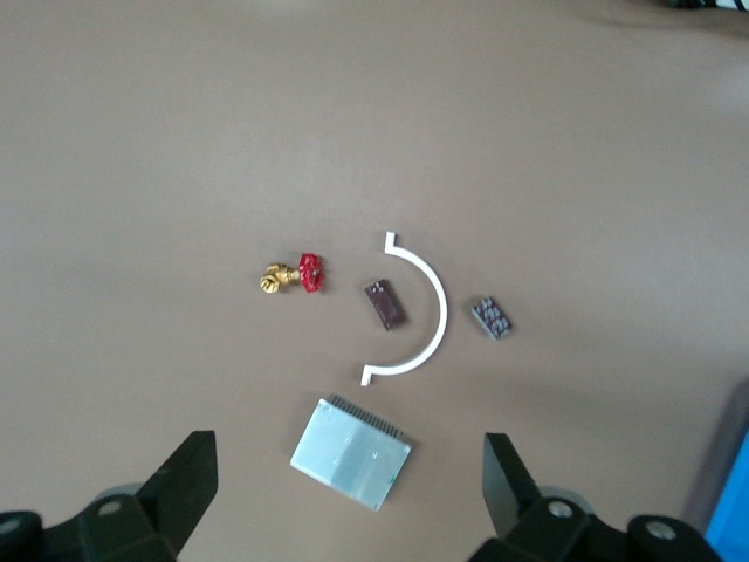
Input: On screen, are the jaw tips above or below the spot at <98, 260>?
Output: below
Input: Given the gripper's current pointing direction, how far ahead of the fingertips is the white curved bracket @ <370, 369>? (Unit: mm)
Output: 412 mm
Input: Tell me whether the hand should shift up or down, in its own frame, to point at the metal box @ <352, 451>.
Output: down
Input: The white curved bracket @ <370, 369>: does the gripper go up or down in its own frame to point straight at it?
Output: down
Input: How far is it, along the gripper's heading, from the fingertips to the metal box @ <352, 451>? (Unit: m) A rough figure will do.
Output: 0.40 m
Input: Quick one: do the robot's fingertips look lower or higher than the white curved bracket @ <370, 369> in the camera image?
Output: lower
